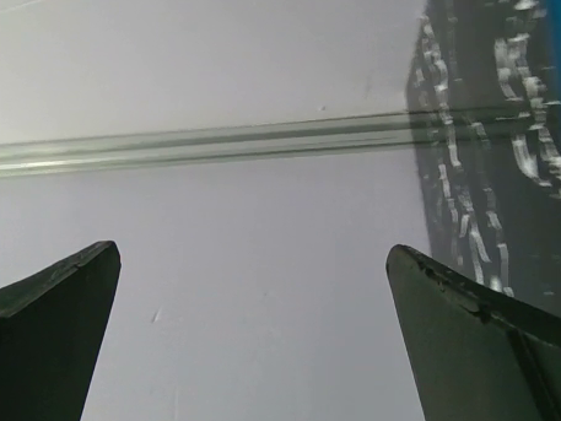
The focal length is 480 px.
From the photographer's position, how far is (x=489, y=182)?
284mm

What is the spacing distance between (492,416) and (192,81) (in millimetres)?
433

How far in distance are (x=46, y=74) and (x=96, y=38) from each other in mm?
77

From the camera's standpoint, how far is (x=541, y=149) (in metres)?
0.216

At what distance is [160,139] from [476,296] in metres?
0.496

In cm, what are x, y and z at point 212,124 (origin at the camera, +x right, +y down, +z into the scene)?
(-7.8, -9.9, 54.3)

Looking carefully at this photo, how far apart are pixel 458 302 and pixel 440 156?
0.305m

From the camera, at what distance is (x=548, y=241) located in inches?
8.52

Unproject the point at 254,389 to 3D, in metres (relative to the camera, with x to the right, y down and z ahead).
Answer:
(-0.025, 0.173, 0.467)

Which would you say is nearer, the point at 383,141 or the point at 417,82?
the point at 417,82

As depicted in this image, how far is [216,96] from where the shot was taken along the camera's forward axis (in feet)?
1.619

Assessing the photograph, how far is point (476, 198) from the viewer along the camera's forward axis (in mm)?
306

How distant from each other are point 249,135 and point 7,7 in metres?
0.270

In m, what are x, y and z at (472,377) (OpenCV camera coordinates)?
(0.038, 0.033, 0.098)

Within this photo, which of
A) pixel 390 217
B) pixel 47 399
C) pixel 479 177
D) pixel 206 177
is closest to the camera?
pixel 47 399

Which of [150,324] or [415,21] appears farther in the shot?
[150,324]

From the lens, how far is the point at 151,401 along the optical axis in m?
0.472

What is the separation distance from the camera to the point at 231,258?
51.8cm

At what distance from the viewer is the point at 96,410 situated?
1.558 ft

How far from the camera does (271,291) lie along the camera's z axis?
0.501 m

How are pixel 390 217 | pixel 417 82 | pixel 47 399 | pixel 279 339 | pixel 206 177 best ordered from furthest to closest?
pixel 206 177 > pixel 390 217 > pixel 279 339 > pixel 417 82 > pixel 47 399

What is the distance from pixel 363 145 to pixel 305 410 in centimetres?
28.5

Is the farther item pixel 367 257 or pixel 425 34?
pixel 367 257
